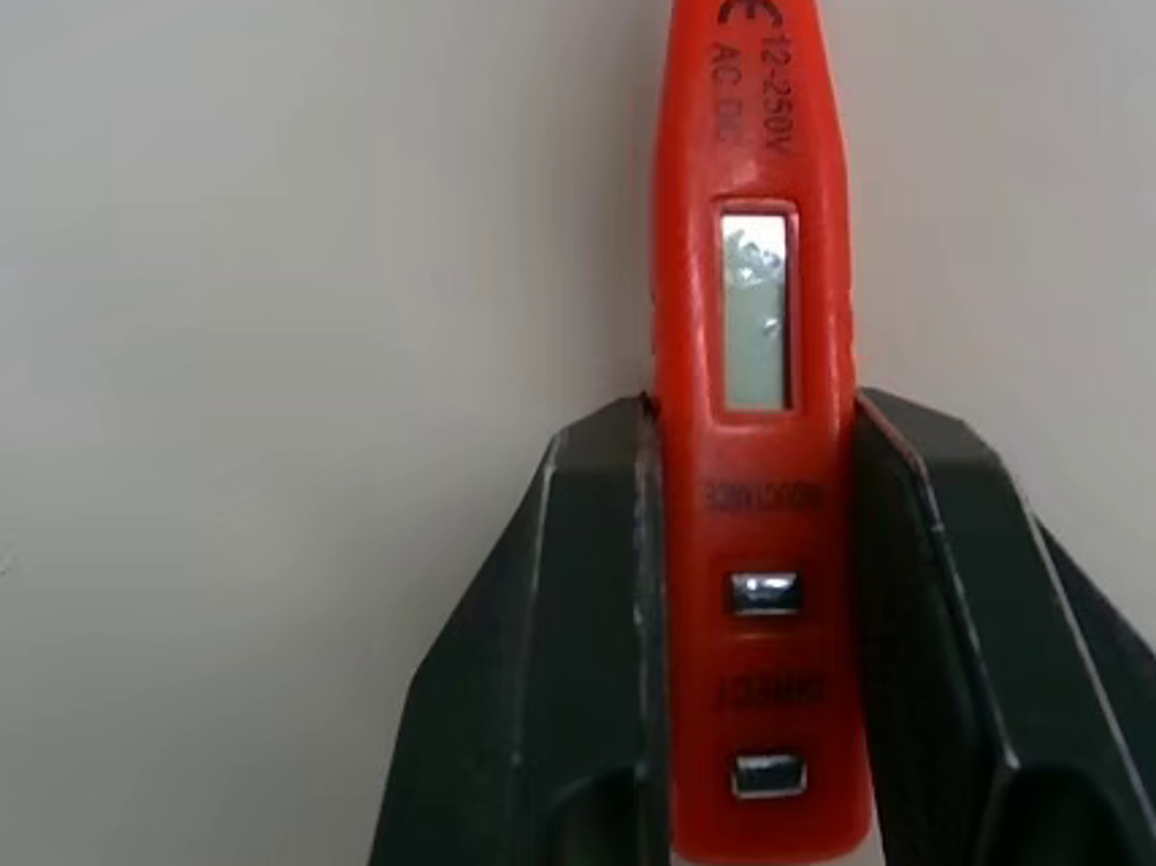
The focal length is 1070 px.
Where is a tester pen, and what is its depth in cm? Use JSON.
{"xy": [753, 317], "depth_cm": 8.9}
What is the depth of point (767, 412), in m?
0.088
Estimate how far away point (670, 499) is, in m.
0.087
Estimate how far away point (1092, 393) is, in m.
0.104
